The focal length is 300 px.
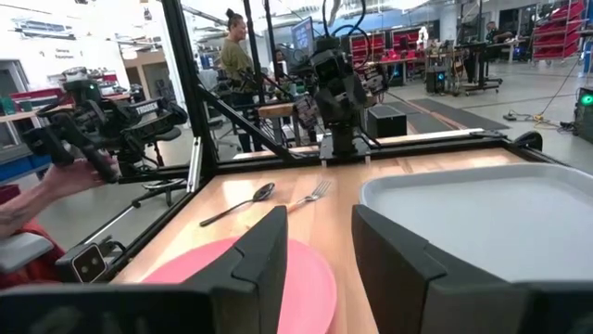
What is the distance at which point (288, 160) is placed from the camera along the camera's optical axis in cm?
77.0

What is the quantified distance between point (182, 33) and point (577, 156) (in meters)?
3.503

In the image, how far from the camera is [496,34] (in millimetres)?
4713

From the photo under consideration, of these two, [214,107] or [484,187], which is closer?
[484,187]

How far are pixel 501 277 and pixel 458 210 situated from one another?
15.9cm

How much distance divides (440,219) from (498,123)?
3.749 m

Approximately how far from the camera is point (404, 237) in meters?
0.078

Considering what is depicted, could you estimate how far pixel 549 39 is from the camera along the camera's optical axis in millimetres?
4365

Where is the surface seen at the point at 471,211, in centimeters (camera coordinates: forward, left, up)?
(45.2, -26.5, -6.6)

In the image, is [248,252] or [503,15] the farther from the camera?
[503,15]

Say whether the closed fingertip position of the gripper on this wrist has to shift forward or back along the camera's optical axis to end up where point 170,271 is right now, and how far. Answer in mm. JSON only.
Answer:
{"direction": "forward", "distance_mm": 291}

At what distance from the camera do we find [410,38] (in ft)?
15.924

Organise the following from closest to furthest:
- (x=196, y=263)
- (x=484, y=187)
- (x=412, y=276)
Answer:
(x=412, y=276) < (x=196, y=263) < (x=484, y=187)

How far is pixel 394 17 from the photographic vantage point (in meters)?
4.779

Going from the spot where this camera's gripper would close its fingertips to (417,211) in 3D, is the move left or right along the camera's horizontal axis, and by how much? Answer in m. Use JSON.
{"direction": "right", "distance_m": 0.181}

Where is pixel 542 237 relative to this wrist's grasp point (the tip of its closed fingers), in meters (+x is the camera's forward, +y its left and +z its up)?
(0.254, -0.290, -0.067)

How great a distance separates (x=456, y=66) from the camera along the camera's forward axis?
15.854 feet

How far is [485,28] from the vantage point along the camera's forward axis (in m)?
4.712

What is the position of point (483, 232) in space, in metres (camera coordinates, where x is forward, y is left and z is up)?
(0.396, -0.249, -0.086)

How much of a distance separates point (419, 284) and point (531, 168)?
612 mm

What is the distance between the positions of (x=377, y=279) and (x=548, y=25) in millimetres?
6048

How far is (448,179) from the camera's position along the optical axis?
21.83 inches

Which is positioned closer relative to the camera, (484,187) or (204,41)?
(484,187)

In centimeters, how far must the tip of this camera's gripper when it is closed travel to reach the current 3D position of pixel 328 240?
33.2

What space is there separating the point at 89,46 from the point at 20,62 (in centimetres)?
86.9

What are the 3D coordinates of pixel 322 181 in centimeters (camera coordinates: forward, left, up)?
(65.1, -5.8, -3.0)

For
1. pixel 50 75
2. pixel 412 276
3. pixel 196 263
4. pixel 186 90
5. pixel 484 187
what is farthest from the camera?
pixel 50 75
